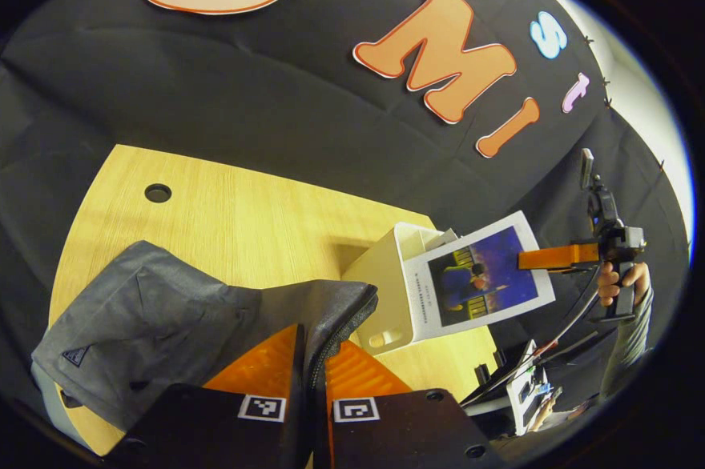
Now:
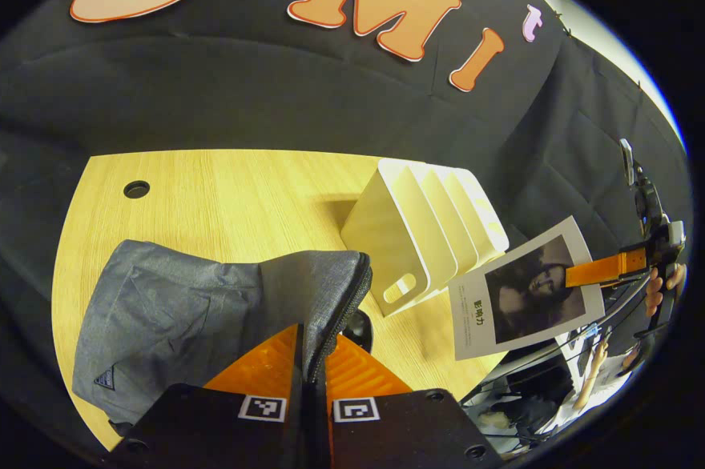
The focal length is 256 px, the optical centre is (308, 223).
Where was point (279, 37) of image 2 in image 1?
[336, 75]
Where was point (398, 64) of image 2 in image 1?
[435, 124]
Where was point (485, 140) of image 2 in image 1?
[490, 204]
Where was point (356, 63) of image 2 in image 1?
[397, 116]
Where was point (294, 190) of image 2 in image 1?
[306, 226]
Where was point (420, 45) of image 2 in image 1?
[461, 109]
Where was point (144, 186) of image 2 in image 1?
[166, 191]
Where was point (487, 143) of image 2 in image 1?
[491, 207]
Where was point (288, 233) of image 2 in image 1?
[293, 267]
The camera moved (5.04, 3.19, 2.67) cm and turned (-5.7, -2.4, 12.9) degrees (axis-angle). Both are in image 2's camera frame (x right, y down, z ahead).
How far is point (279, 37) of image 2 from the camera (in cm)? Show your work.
Match in image 1: (336, 75)
Lens distortion: too large to triangulate
Estimated depth ~ 37.7 cm
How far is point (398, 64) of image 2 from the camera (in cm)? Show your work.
Match in image 1: (435, 124)
Lens distortion: too large to triangulate
Estimated depth ~ 50.5 cm
